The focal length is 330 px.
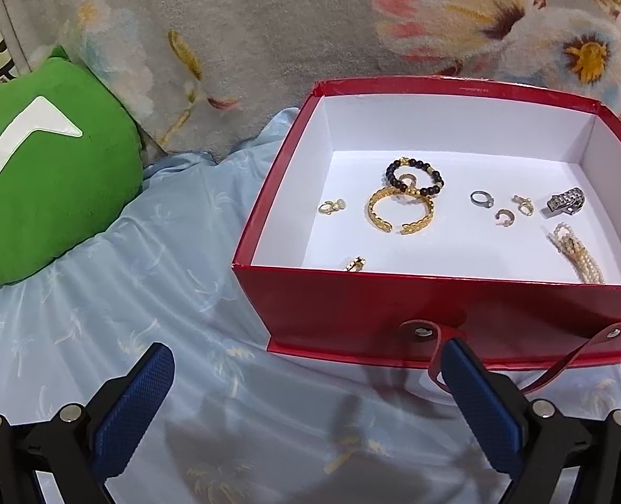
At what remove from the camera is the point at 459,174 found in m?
0.309

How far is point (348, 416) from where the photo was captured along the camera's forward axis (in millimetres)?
173

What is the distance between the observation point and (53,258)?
1.077ft

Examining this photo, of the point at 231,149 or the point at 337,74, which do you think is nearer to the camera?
the point at 337,74

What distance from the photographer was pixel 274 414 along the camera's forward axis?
0.180 metres

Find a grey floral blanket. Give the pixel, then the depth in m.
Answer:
(305,8), 0.270 m

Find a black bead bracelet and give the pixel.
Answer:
(414, 176)

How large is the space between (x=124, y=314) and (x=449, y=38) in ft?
1.387

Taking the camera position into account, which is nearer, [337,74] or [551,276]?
[551,276]

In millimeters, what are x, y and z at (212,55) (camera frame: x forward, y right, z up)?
(314, -112, 225)

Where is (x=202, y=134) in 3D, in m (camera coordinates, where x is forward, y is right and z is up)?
(0.411, -0.147, 0.161)

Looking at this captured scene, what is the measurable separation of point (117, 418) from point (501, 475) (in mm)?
190

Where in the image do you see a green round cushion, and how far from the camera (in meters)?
(34,183), 0.286 meters

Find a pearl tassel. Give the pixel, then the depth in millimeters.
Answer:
(576,259), 213 millimeters

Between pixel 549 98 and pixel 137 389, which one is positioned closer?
pixel 137 389

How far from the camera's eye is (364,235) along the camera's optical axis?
0.280 metres

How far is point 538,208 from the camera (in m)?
0.263

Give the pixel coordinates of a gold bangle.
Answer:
(400, 215)

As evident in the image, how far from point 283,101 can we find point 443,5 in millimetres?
220

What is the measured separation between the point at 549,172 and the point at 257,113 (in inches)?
14.08

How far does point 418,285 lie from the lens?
0.454 feet

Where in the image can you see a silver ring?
[483,199]

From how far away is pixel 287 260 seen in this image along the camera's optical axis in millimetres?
237
